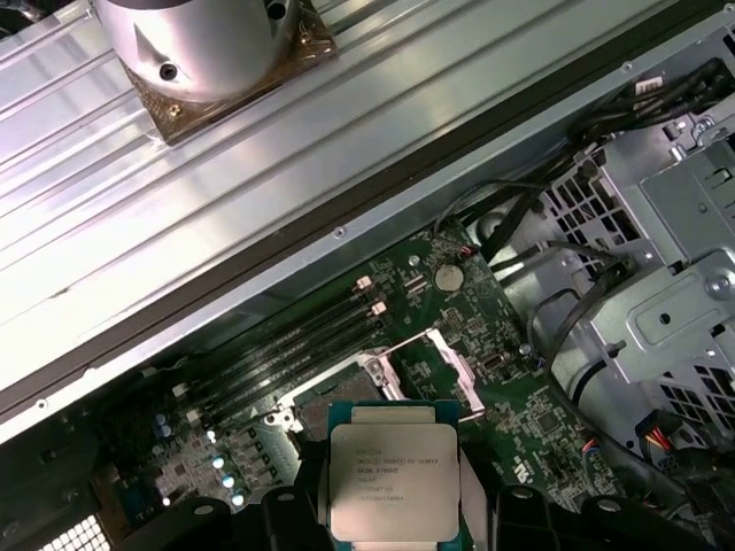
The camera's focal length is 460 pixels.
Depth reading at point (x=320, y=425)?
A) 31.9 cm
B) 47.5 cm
A
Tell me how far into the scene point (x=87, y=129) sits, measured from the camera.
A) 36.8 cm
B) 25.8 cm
A
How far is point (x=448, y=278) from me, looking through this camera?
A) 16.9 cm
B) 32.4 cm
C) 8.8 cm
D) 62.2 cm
B
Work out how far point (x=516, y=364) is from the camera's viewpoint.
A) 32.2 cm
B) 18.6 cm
A
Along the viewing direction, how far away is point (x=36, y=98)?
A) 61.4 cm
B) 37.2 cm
B
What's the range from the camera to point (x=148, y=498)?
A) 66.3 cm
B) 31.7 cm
B
